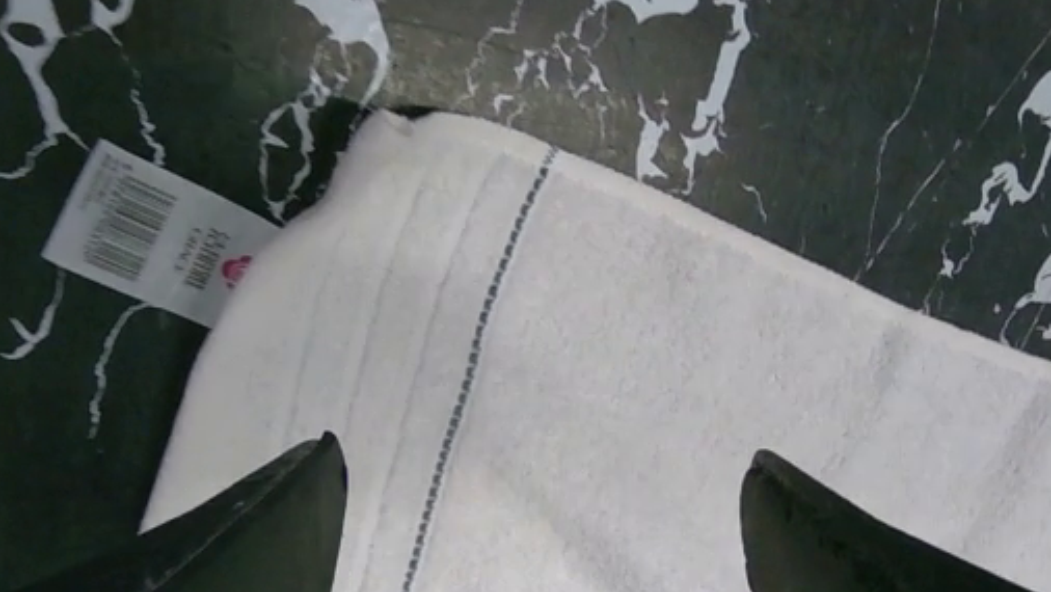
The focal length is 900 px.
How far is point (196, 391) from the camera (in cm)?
21.6
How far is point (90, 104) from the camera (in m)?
0.191
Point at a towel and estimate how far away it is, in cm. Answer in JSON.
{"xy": [549, 345], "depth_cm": 24.5}
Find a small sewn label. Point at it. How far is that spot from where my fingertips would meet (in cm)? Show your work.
Where the fingertips would meet: pixel (537, 459), depth ≈ 14.9 cm
Small sewn label: pixel (152, 237), depth ≈ 20.3 cm
Forward = object depth - fingertip depth = 20.3 - 14.9 = 5.4 cm
Right of the fingertips ≈ -8.8 cm
Down from the fingertips ≈ -4.3 cm
Total distance = √(forward² + right² + down²) = √(5.4² + (-8.8)² + (-4.3)²) = 11.2 cm
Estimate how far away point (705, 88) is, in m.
0.237
